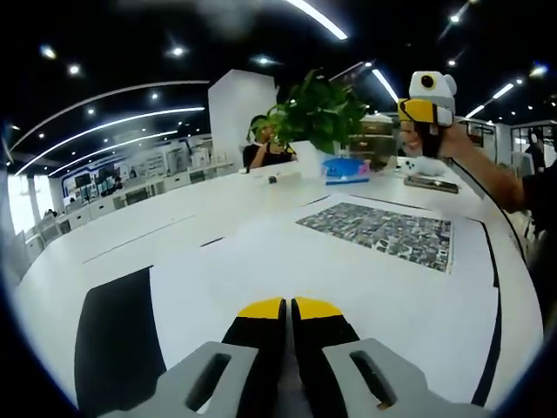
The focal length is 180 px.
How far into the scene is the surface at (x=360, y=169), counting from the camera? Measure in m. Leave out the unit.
0.48
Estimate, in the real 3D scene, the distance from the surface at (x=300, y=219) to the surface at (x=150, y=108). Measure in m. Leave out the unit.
5.04
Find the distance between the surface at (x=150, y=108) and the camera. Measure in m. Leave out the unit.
3.06
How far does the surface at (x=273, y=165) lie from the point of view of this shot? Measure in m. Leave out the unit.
1.25
